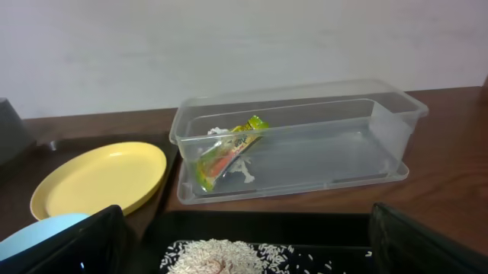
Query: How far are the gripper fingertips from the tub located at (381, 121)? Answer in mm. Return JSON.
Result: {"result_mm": 356}
